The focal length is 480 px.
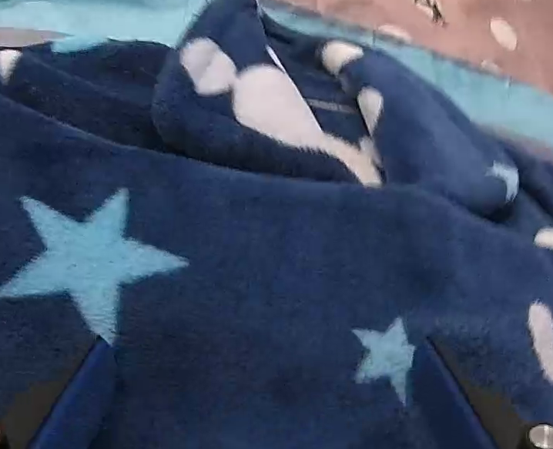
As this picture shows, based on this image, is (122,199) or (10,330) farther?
(122,199)

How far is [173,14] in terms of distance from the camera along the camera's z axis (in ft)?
1.612

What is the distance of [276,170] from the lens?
0.607 ft

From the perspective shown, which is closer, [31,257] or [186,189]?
[31,257]

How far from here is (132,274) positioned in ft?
0.438

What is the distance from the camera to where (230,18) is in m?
0.228

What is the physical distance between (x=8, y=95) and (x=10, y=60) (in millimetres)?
20

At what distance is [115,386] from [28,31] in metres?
0.295

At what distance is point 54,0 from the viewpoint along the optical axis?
0.414 metres

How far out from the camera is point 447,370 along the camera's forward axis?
9.8 cm

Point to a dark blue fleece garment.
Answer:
(230, 266)

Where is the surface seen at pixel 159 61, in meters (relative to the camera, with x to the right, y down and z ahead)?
(-0.052, -0.073, 0.200)

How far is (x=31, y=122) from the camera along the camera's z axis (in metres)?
0.152

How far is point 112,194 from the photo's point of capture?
0.486ft

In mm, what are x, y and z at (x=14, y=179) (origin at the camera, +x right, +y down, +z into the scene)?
(-84, -14, 136)

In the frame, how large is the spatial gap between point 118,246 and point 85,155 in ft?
0.129

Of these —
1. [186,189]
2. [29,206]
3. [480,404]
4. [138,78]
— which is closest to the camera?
[480,404]
